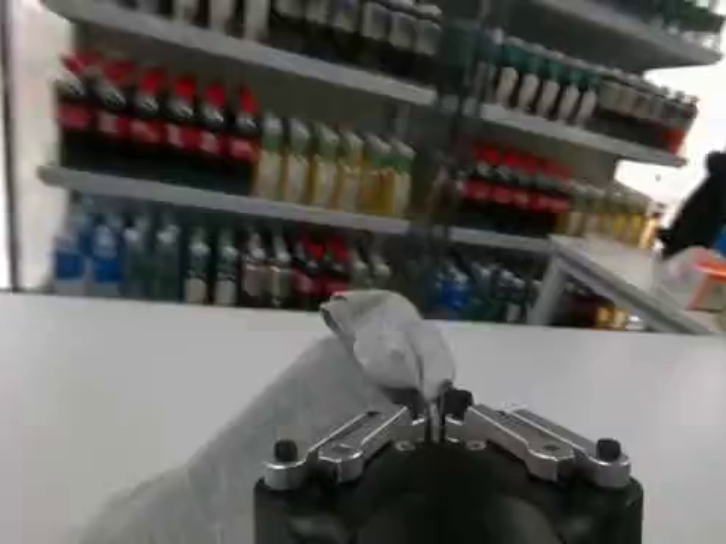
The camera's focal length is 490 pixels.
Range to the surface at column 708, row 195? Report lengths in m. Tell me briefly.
It's about 1.39 m away.
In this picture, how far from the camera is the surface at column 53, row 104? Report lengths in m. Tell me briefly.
It's 1.15 m away.
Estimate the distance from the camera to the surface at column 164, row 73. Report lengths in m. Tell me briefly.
Its depth is about 1.32 m.
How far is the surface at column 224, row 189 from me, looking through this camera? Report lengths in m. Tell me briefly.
Maybe 1.25 m.
